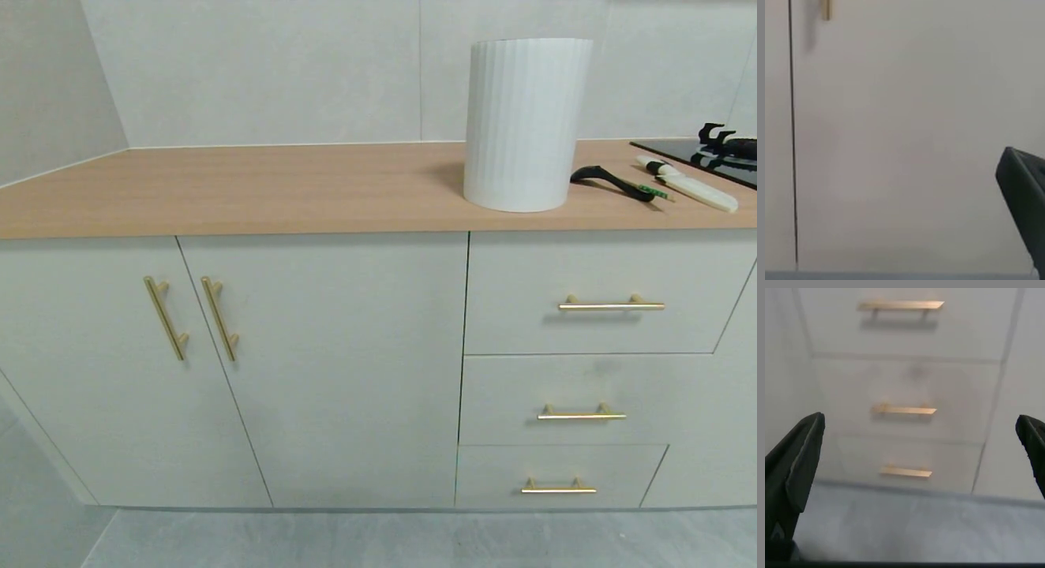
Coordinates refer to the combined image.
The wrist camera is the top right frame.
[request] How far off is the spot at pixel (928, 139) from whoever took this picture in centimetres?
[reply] 62.4
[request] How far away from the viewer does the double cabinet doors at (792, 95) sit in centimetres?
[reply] 55.1
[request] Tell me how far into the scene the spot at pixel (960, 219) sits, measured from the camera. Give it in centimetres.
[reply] 72.9
